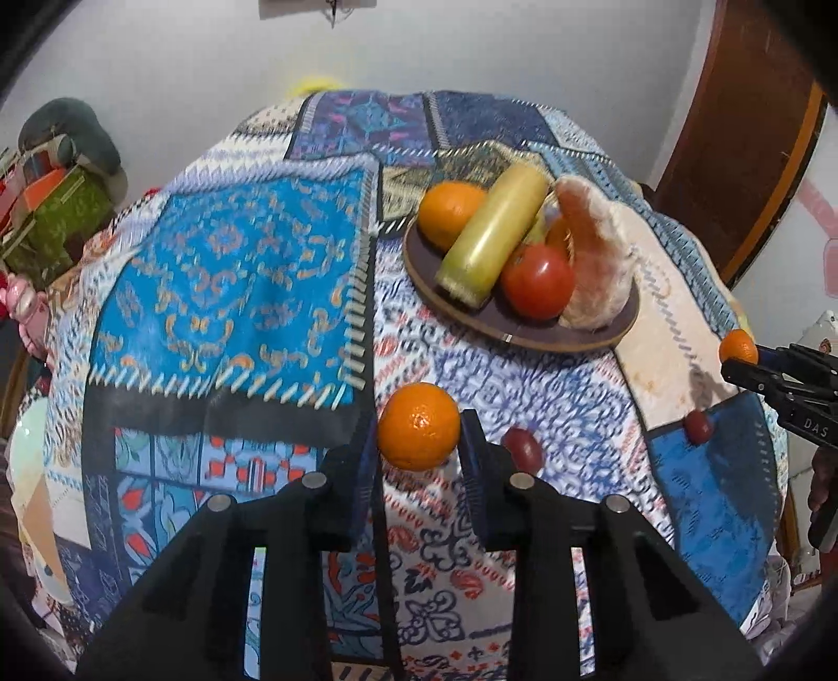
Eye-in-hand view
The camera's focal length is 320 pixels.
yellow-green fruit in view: Yes.
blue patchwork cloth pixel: (224, 273)
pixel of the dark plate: (524, 330)
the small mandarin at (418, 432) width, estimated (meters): 0.029
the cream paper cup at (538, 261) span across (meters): Cream paper cup not found.
